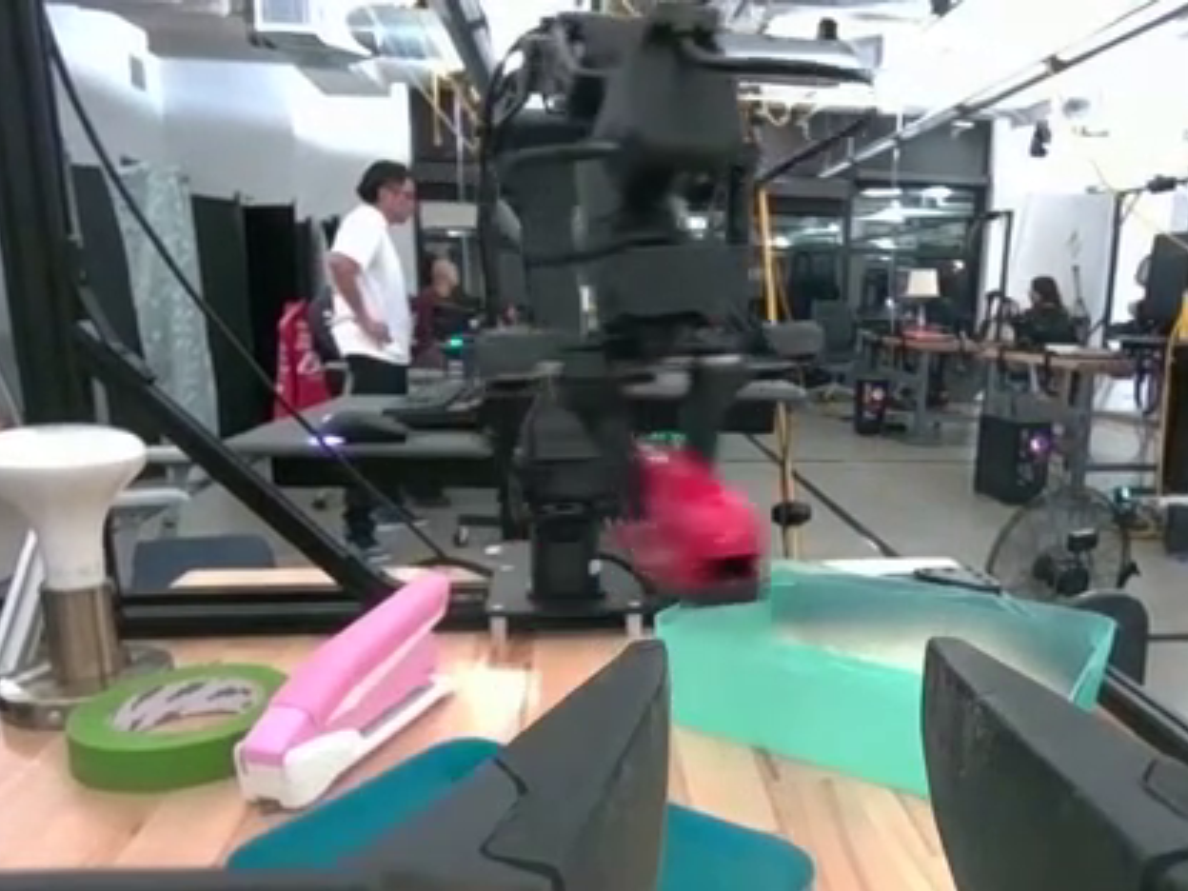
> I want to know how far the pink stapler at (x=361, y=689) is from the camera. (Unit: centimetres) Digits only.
52.3
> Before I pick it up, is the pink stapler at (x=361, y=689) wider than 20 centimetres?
No
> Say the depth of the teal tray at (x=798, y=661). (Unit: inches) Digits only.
20.9
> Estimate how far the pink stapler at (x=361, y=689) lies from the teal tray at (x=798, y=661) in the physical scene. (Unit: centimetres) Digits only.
24.9
